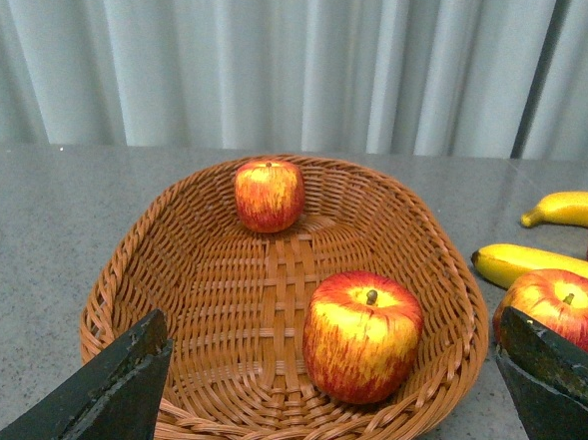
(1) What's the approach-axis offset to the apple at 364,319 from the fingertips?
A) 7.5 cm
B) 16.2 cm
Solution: A
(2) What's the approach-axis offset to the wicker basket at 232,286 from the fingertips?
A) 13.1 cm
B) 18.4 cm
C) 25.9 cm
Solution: B
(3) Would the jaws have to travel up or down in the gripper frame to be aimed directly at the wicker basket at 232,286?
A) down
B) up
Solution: A
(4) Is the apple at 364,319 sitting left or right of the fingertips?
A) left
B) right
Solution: B
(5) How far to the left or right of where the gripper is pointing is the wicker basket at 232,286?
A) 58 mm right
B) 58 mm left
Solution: B
